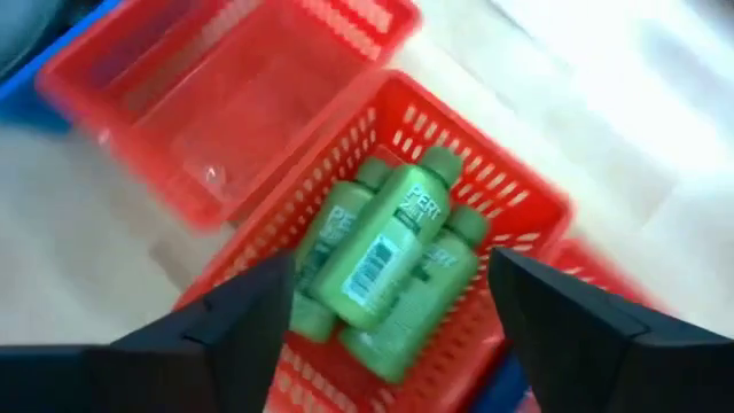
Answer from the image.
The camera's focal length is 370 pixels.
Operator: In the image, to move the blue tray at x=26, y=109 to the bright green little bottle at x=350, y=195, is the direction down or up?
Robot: down
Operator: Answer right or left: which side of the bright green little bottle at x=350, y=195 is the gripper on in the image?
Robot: right
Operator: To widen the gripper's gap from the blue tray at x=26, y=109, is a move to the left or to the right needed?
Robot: right
